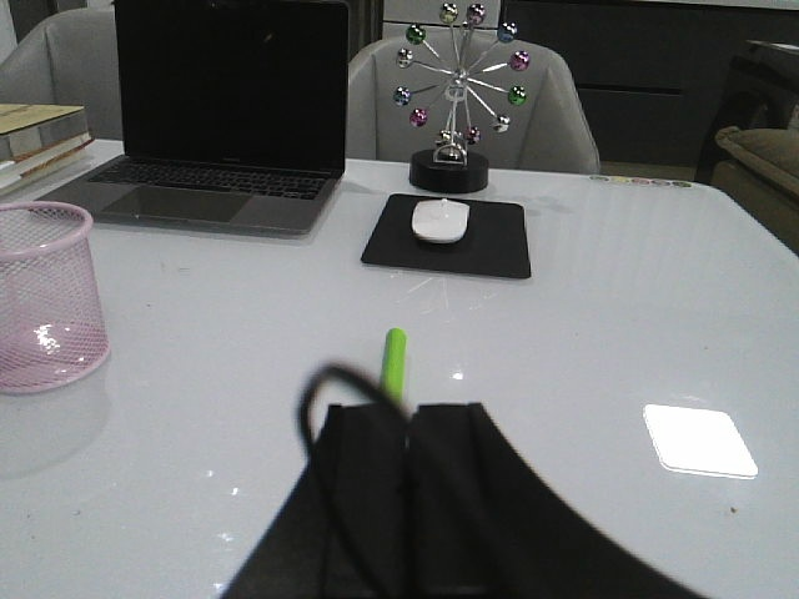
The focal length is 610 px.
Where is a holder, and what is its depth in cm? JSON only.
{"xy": [46, 296], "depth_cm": 37.7}
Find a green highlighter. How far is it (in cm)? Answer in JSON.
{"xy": [396, 362], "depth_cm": 42.5}
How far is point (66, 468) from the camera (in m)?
0.344
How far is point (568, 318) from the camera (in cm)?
51.7
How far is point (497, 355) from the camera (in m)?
0.464
